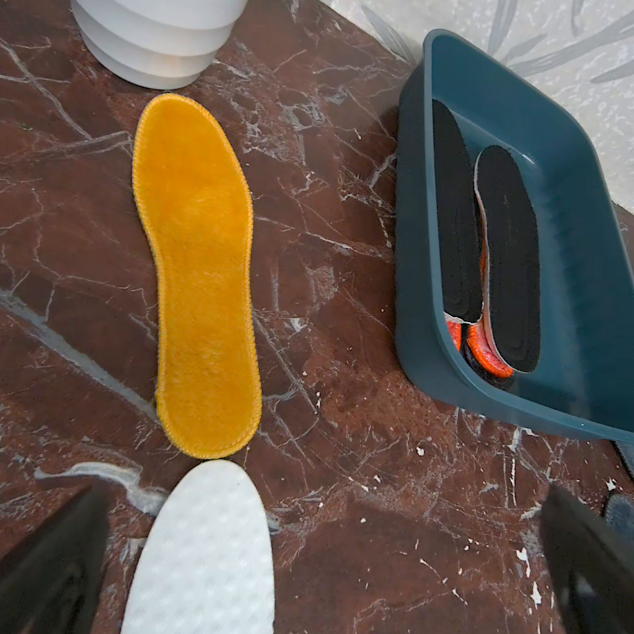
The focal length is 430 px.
Would taping a card over the right half of the image leave the black insole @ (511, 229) mostly uncovered?
(A) no
(B) yes
(A) no
A gripper heading camera-left to come level with the black insole halts here. Which error is this, overshot or stopped short?
(A) overshot
(B) stopped short
(A) overshot
